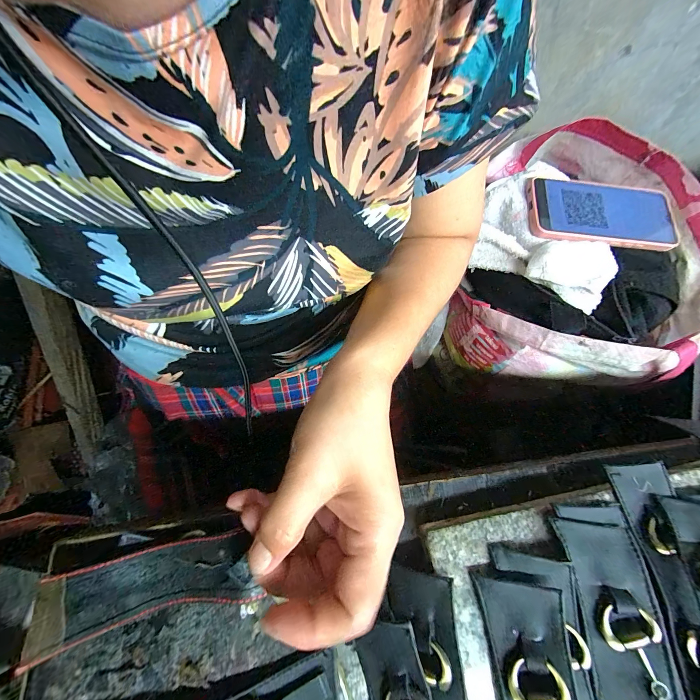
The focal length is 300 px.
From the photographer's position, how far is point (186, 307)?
215mm

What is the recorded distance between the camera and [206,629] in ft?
0.545

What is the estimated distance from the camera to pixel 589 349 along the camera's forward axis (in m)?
0.308

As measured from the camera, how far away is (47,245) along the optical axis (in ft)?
0.548

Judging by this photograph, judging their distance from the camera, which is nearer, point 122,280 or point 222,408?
point 122,280

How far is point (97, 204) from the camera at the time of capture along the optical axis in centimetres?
16.6

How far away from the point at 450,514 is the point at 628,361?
0.852 feet

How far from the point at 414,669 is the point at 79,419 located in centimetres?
77.6

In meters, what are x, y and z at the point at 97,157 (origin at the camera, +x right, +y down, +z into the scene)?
(-0.129, -0.099, 0.152)

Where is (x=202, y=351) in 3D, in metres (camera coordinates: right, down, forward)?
(-0.126, 0.001, 0.253)

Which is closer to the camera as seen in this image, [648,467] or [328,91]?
[328,91]

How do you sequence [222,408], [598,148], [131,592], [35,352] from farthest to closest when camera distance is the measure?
1. [35,352]
2. [598,148]
3. [222,408]
4. [131,592]

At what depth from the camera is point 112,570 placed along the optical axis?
6.43 inches

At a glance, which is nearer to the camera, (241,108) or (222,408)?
(241,108)

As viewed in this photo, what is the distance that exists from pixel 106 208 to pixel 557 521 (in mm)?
316

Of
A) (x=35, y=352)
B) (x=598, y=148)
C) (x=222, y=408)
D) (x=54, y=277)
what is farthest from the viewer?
(x=35, y=352)

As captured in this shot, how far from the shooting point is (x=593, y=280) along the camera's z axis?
1.039 feet

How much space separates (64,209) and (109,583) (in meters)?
0.203

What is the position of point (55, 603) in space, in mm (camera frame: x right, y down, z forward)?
(-152, 131, 154)

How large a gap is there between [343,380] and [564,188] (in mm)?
377

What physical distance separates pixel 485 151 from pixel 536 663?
292 millimetres

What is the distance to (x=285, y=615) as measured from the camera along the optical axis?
0.129 m

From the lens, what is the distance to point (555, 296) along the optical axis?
0.316m
